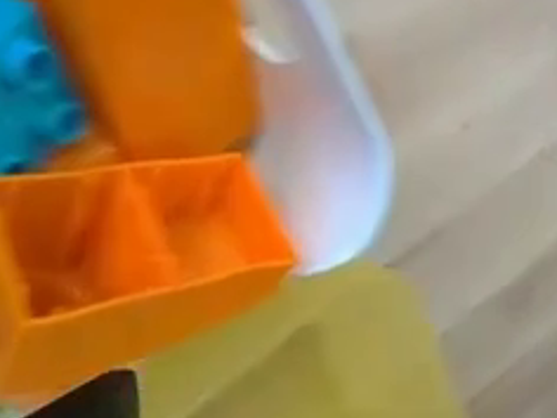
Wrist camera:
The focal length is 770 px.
**Question:** Give me the range from the camera to the surface at [414, 64]. (in cm)
**Answer:** Around 27.1 cm

**Question:** How far away from the viewer does the surface at [156, 67] sit in cm?
**Answer:** Around 16.4 cm

**Question:** From the camera, how far is the surface at [81, 216] in cm?
**Answer:** Around 16.6 cm

**Question:** Is the surface at [213, 171] more distant from the camera than 11 cm?
**Answer:** Yep

**Question:** What's the camera's distance to the surface at [496, 312] in cm?
**Answer:** Around 33.0 cm

**Question:** What depth would a depth sensor at the camera report for the surface at [527, 381] in cm?
**Answer:** Around 35.5 cm

